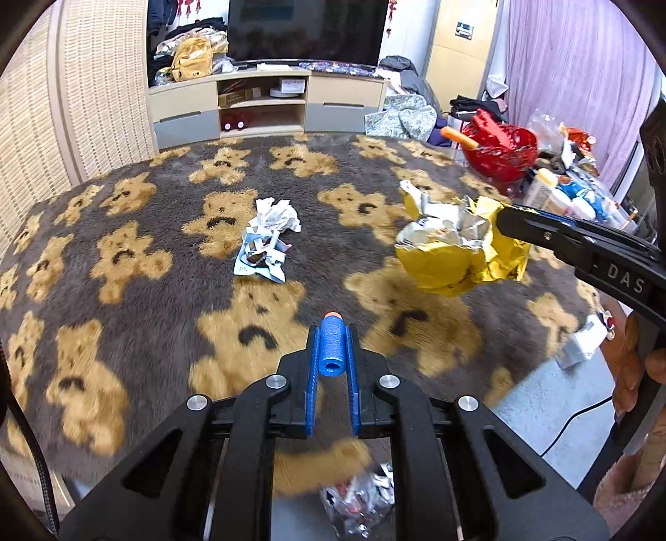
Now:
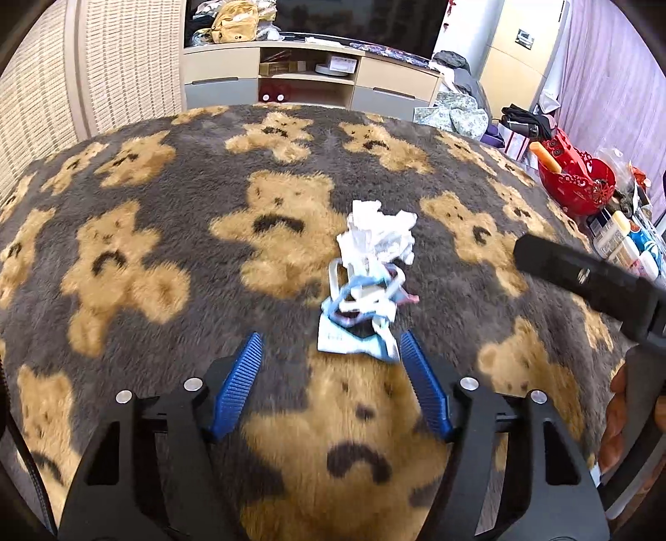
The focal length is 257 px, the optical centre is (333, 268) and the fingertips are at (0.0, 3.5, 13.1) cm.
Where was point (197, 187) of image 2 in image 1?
[173, 208]
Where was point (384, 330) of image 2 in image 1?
[275, 267]
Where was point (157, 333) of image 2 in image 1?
[155, 284]
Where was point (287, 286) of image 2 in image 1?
[223, 252]
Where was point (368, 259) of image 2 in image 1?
[258, 227]
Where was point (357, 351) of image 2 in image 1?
[255, 275]
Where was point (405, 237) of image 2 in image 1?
[287, 214]
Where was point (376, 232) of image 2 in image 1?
[265, 213]
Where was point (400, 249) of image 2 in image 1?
[285, 221]
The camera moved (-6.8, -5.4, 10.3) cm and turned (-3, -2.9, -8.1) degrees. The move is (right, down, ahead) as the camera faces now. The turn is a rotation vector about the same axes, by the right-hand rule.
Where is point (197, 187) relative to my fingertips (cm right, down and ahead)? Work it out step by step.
Match in image 1: (173, 208)
Lens distortion: too large to triangulate
Depth by eye ≈ 18.6 cm
Right of the camera ≈ -11.4 cm
Down from the camera ≈ -6.7 cm
From the fingertips = (right, down, depth) - fingertips = (-11.4, -6.7, 18.6) - (0.0, 3.5, 13.1) = (-11.4, -10.2, 5.5) cm
Between the fingers? no
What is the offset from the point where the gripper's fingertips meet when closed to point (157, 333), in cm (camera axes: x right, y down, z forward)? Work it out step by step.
Match in image 1: (155, 284)
Lens distortion: too large to triangulate
Depth by eye ≈ 11.1 cm
Right of the camera ≈ -9.4 cm
Down from the camera ≈ 3.5 cm
From the fingertips = (right, down, depth) - fingertips = (-9.4, 3.5, 11.1) - (0.0, 3.5, 13.1) = (-9.4, 0.0, -2.0) cm
Between the fingers? no
